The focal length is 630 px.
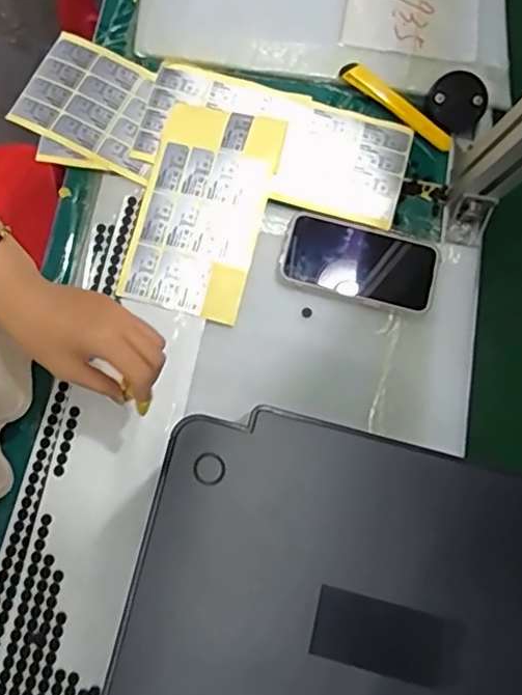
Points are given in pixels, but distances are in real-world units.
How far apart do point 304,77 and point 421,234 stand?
208 millimetres

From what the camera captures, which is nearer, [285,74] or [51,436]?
[51,436]

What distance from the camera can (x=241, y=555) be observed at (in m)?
0.245

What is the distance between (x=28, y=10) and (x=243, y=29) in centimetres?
110.8

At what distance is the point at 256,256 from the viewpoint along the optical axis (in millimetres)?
620

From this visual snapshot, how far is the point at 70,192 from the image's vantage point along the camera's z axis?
0.626m

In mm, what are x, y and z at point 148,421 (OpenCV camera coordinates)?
(-104, 67, 575)

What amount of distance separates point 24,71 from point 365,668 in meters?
1.548

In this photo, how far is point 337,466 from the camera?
0.254m

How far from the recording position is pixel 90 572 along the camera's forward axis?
1.827 feet

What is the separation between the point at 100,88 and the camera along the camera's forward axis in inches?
25.19

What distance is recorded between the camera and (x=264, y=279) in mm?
620

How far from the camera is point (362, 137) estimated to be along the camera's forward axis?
2.195 ft

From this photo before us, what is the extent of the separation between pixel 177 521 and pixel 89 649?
37.7 cm

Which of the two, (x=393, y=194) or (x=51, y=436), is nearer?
(x=51, y=436)

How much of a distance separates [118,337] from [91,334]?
2.0 centimetres

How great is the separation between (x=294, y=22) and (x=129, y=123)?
0.213 m

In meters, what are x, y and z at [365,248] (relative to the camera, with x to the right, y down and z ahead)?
(0.103, -0.101, 0.640)

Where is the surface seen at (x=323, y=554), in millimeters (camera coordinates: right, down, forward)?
(22, 78, 249)

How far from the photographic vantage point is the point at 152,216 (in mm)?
611
